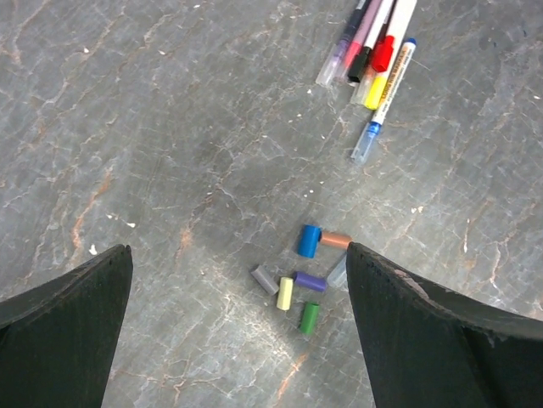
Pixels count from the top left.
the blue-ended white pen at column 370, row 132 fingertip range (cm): 26
